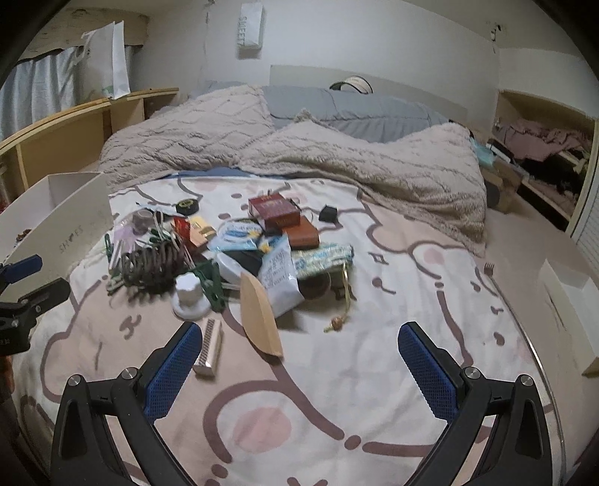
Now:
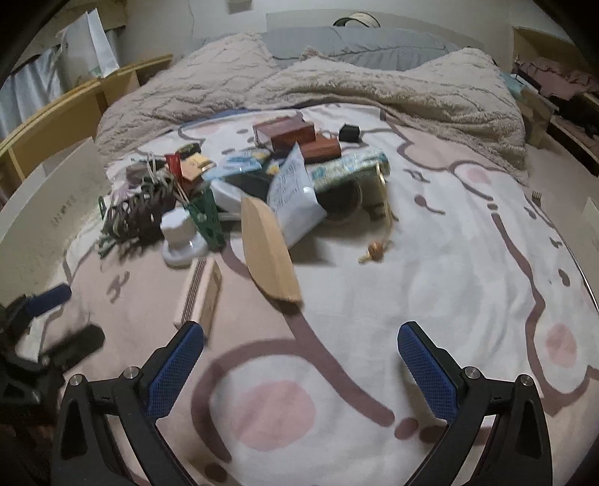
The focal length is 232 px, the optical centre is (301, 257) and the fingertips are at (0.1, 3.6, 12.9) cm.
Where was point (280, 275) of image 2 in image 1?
[269, 338]
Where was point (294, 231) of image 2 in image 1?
[280, 307]
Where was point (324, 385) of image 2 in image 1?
[297, 412]
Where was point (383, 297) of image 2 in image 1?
[339, 356]
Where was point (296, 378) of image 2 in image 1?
[278, 406]
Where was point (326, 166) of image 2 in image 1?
[306, 259]
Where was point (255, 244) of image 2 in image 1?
[251, 313]
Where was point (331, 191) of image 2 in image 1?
[309, 279]
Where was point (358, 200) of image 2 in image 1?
[328, 284]
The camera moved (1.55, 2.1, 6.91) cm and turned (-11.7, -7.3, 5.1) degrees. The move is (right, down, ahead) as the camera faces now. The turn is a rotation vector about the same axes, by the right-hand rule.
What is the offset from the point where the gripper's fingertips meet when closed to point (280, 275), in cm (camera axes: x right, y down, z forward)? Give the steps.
Same point in image 1: (269, 338)
Lens distortion: small
Corrected for the turn = (269, 338) rotated by (11.7, 7.3, -5.1) degrees = (304, 288)
Parallax in x = 304 - 280 = 24 px
Pixels from centre = 304 - 301 = 3 px
Depth = (focal length * move right - pixels from centre * move ahead) / parallax = (232 * 1.55 - 3 * 6.91) / 24 = (359.6 - 20.73) / 24 = 338.87 / 24 = 14.1 cm
Right of the camera = (x - centre x) * depth / focal length = (280 - 301) * 14.1 / 232 = -1.3 cm
Down from the camera = (y - centre y) * depth / focal length = (275 - 257) * 14.1 / 232 = 1.1 cm
Offset = (right, down, depth) - fingertips = (-1.3, 1.1, 14.1) - (0.1, 3.6, 12.9) = (-1.4, -2.5, 1.2) cm
Between the fingers? no
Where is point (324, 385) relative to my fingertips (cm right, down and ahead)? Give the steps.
Same point in image 1: (297, 412)
Lens distortion: too large to triangulate
Depth by eye ≈ 11.2 cm
Right of the camera ≈ 1.3 cm
Down from the camera ≈ 7.0 cm
Offset = (right, down, depth) - fingertips = (1.3, 7.0, 11.2) - (0.1, 3.6, 12.9) = (1.2, 3.4, -1.7) cm
Between the fingers? no
